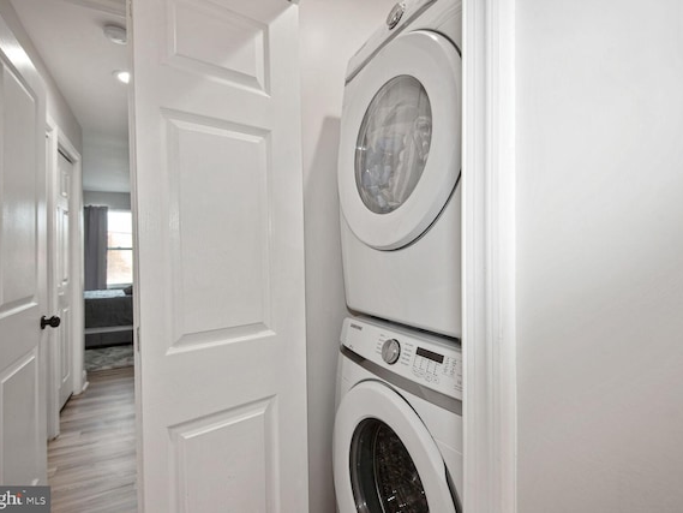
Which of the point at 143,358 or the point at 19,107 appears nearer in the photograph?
the point at 143,358

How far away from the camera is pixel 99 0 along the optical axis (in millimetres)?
1221

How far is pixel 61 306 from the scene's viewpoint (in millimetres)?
2805

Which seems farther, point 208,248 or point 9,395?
point 9,395

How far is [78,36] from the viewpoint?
6.84 ft

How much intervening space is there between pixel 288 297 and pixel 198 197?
43cm

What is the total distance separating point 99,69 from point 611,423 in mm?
3219

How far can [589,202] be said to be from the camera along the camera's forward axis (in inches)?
18.7

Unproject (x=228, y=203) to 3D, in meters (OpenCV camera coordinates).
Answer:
(-0.34, -0.16, 1.08)

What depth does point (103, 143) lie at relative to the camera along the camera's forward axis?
4115 mm

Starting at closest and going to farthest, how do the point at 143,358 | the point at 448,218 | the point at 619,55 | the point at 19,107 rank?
the point at 619,55
the point at 448,218
the point at 143,358
the point at 19,107

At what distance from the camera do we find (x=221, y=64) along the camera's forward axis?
1072 mm

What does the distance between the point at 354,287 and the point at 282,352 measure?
0.33 m

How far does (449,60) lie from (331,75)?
803 mm

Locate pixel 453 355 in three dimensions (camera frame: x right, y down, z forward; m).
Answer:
(0.24, 0.21, 0.76)

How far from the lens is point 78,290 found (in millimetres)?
3224

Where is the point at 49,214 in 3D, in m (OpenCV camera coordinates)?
(-1.71, -0.25, 2.12)

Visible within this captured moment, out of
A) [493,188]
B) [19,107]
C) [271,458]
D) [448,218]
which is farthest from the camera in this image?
[19,107]

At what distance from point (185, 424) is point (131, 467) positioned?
153 centimetres

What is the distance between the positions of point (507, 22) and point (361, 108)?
577 millimetres

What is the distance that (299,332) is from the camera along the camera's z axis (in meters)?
1.23

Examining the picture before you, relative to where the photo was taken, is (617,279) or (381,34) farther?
(381,34)

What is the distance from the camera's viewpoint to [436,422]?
761 mm
